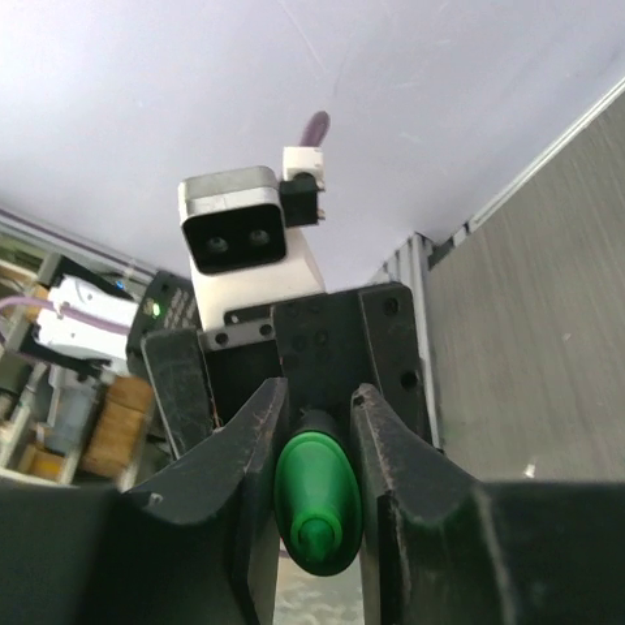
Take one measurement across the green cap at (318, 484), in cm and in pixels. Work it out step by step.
Physical size ≈ 2.6 cm
Endpoints: (318, 431), (318, 574)
Apparent size = 574 - 431 = 143 px
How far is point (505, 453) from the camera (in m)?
0.507
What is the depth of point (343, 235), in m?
0.828
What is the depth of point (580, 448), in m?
0.441
